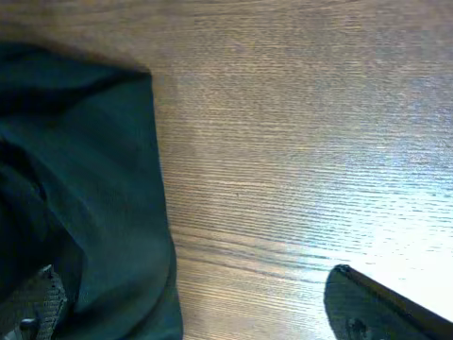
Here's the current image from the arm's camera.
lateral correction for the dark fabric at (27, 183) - left
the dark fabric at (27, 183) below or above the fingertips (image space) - above
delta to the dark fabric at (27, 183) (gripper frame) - left: 4.5 inches, down: 1.0 inches and forward: 4.6 inches
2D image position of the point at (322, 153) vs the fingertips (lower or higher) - higher
